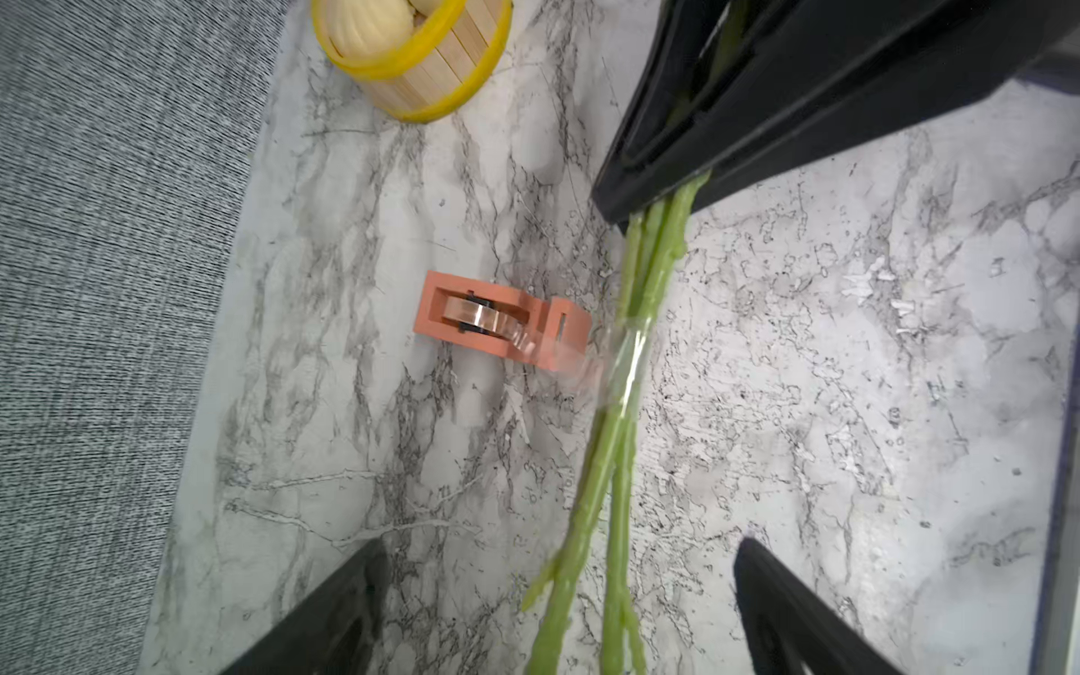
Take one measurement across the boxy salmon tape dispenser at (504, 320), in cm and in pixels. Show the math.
Actual size ≈ 4.3 cm
Endpoints: (497, 356), (512, 288)
Size in pixels = √((512 − 497)² + (356 − 288)²) = 70 px
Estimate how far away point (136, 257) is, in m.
0.39
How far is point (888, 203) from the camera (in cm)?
23.0
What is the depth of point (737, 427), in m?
0.24
